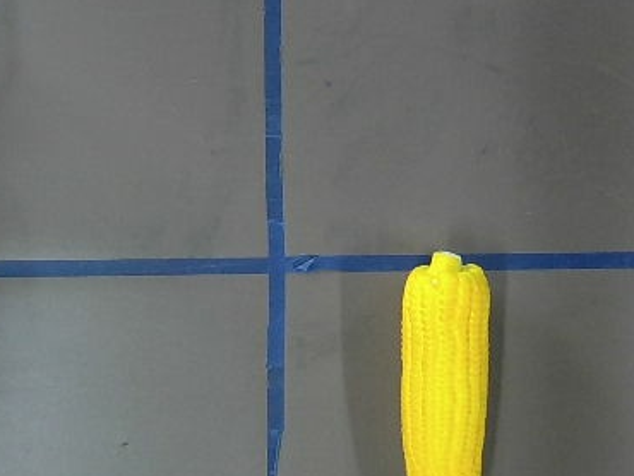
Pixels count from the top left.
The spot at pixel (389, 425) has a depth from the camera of 0.489 m.
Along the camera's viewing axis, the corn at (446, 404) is 0.444 m out.
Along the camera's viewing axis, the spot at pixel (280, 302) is 0.478 m out.
